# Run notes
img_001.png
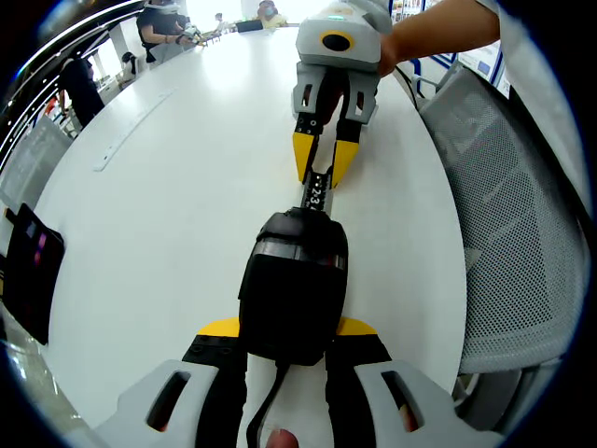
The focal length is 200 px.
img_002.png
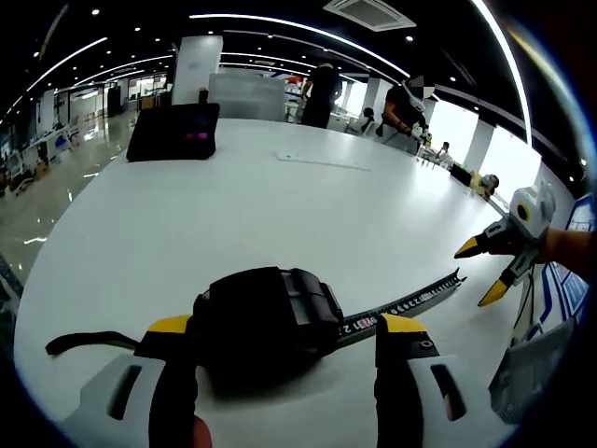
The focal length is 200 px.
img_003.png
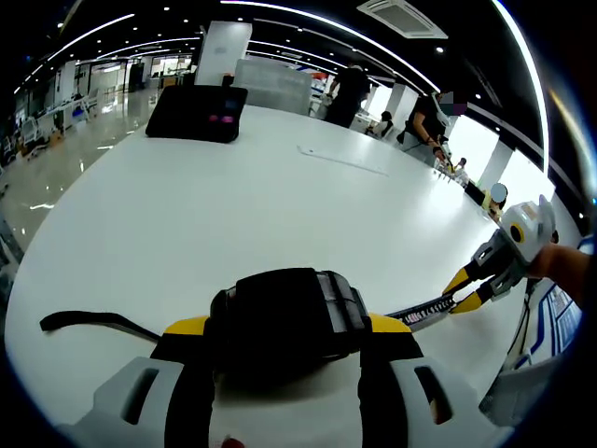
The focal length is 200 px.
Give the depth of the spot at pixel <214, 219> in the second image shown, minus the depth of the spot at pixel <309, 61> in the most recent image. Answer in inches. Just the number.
-165.7
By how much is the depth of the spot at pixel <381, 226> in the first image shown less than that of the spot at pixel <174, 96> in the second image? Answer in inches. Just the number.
130.4
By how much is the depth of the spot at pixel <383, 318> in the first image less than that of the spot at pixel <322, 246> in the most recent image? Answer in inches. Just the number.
3.7
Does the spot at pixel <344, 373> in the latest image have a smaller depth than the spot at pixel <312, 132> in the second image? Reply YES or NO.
YES
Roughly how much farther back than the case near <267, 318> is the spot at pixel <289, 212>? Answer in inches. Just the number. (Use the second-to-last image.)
8.8
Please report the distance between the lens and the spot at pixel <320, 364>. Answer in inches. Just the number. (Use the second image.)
5.3
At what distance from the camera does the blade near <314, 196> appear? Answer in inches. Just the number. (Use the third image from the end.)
7.3
